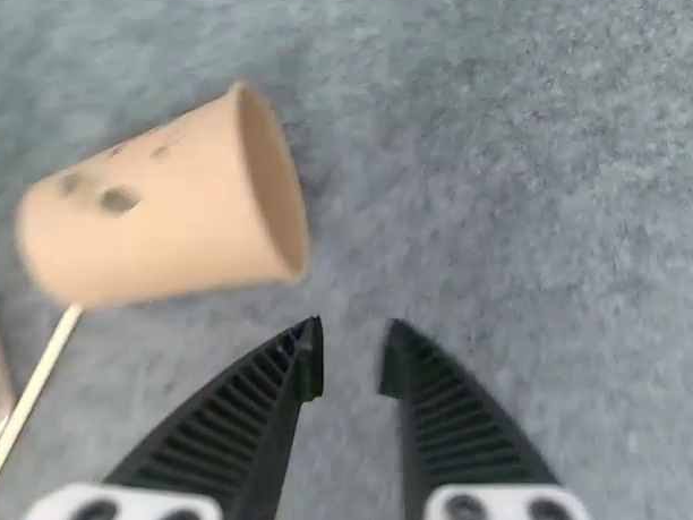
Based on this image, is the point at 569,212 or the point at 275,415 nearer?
the point at 275,415

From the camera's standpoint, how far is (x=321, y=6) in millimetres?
228

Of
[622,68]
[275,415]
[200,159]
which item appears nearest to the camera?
[275,415]

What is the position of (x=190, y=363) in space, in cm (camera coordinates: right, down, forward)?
(-7.1, 4.7, 23.7)

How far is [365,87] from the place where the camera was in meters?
0.227

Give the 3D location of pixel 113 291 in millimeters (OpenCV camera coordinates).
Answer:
(-84, 11, 186)

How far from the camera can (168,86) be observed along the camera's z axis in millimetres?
232

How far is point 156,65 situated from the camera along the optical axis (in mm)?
232

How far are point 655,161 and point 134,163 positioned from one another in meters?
0.212

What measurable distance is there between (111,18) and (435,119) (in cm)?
15.3

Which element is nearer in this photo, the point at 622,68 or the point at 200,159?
the point at 200,159

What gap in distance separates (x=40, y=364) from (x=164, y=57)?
15.2cm

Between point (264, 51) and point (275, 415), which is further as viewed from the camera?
point (264, 51)

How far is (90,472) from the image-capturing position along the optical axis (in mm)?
242

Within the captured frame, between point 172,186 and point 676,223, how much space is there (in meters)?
0.208

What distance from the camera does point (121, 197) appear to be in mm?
170

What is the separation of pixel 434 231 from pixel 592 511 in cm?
14.3

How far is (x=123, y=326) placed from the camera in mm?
237

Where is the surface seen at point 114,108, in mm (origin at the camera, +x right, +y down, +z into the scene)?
(-105, -69, 233)

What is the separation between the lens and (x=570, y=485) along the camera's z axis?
0.231 m

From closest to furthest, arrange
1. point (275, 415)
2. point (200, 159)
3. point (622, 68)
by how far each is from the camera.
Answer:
point (275, 415) → point (200, 159) → point (622, 68)

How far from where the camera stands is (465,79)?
0.225 meters

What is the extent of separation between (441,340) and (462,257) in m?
0.038
